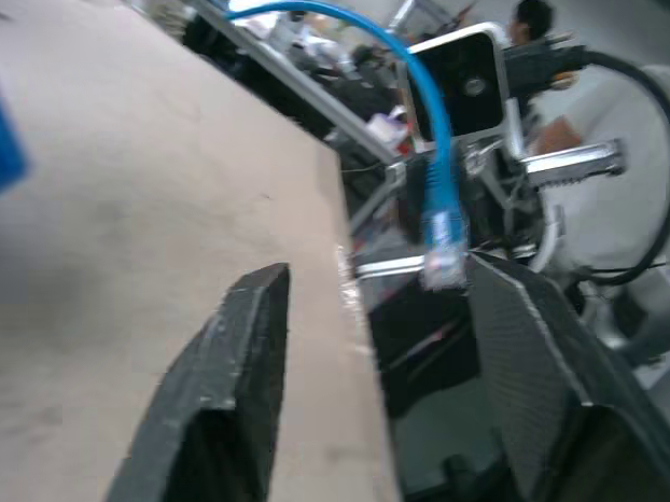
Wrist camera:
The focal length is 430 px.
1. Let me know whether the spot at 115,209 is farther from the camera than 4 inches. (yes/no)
Yes.
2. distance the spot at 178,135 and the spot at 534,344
41.1 centimeters.
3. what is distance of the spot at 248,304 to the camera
7.5 centimeters.
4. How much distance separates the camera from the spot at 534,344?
6.7 centimeters.
